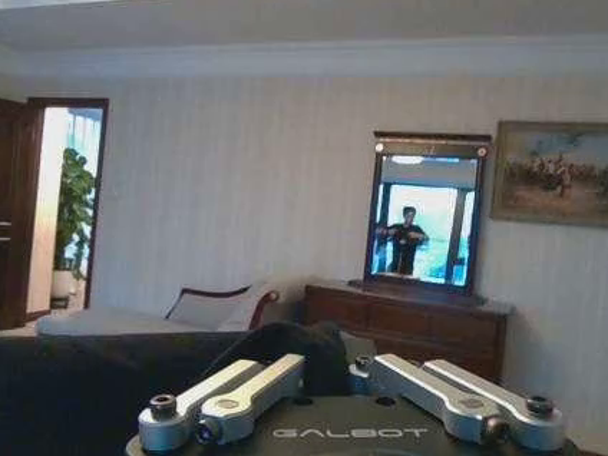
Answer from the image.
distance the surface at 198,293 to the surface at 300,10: 2.1 metres.
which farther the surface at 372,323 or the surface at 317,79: The surface at 317,79.
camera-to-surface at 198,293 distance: 4.2 metres.
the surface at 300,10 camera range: 3.3 metres.
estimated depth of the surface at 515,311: 3.4 metres.
